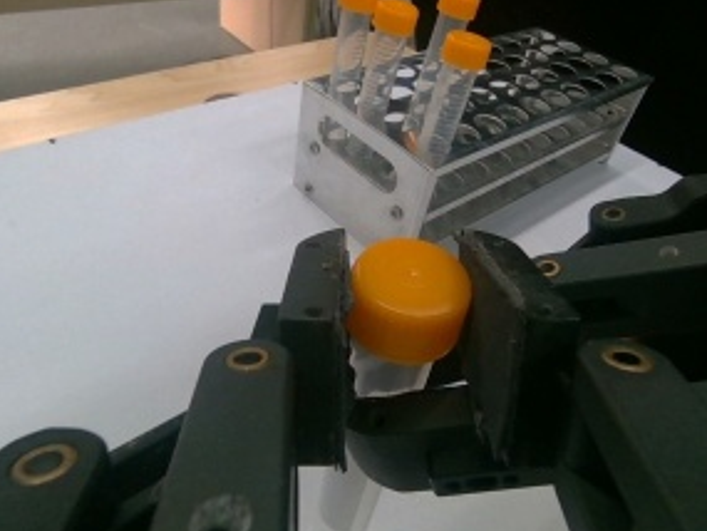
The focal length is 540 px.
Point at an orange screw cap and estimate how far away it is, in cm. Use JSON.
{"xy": [410, 286], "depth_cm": 9.6}
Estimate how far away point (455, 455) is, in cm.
9.5
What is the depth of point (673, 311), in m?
0.114
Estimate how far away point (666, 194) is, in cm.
12.5
